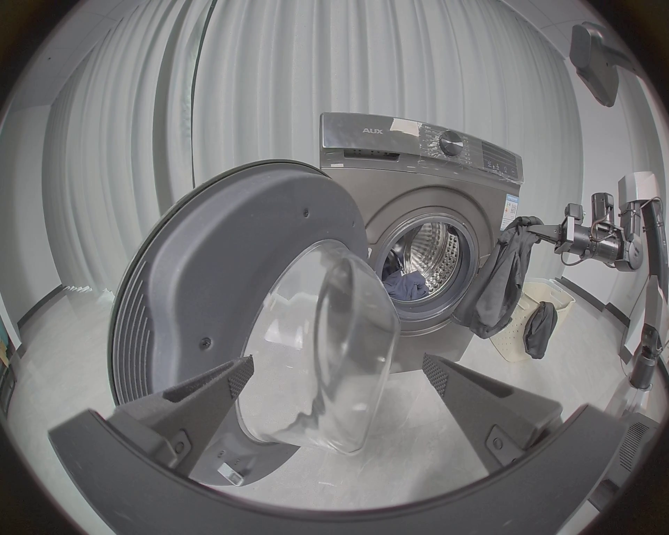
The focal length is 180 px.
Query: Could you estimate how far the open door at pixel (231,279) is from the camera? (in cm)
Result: 10.0 centimeters
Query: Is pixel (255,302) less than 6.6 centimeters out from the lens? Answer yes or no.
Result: no
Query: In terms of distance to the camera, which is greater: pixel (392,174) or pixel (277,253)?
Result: pixel (392,174)
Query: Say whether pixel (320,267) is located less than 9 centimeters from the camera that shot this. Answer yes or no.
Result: no
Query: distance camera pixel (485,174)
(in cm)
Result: 34.9 centimeters
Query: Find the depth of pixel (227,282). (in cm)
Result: 9.7 centimeters
